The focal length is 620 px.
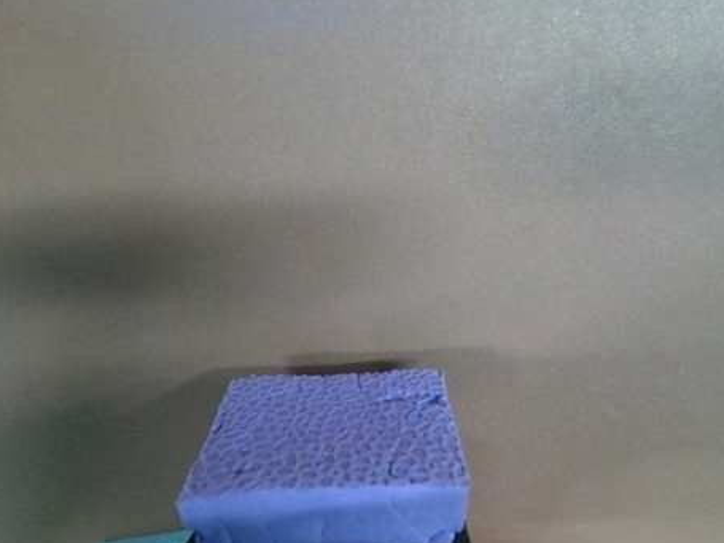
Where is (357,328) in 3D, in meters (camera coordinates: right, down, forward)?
(-0.001, 0.018, 0.196)

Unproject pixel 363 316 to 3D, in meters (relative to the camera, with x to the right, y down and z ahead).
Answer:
(0.001, 0.014, 0.195)

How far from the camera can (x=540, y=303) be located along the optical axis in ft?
0.63

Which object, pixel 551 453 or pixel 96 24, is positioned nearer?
pixel 96 24

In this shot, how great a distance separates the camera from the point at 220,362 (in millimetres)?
200

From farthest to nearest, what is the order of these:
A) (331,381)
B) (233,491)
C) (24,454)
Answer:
1. (24,454)
2. (331,381)
3. (233,491)

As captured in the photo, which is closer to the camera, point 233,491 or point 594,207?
point 233,491

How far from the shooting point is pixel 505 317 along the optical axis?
0.19 meters

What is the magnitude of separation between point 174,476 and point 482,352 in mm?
114

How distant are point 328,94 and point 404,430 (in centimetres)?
9.9

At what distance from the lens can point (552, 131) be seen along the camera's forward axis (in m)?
0.18

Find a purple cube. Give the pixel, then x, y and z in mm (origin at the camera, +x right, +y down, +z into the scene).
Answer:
(326, 449), at (-7, 38, 131)

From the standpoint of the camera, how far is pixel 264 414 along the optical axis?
0.483ft

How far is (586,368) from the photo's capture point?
0.20 metres

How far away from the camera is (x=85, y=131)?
187 mm

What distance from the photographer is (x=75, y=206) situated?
0.19 meters

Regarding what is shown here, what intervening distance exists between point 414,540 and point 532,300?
0.308ft

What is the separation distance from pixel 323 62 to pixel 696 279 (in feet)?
0.43
